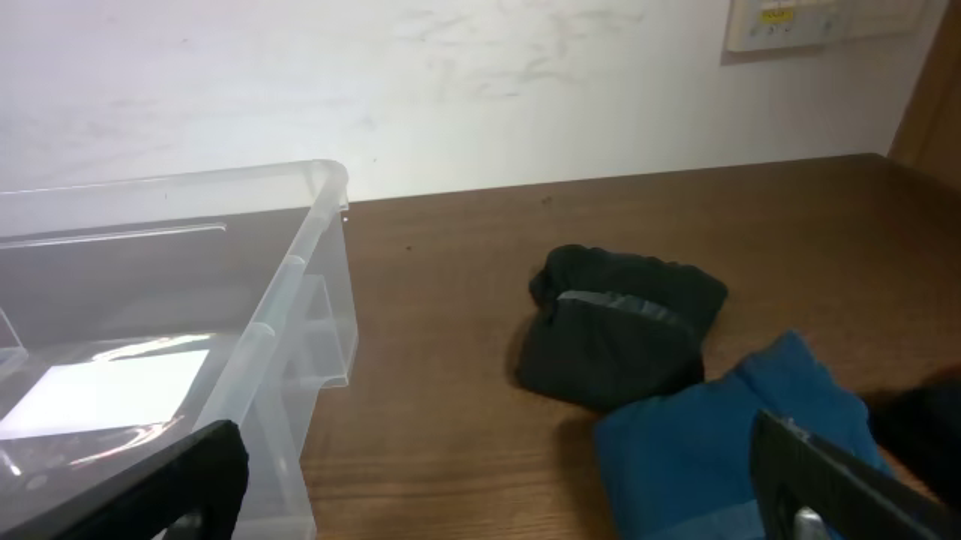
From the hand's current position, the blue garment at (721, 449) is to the right.
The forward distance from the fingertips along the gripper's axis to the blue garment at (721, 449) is 8.8 cm.
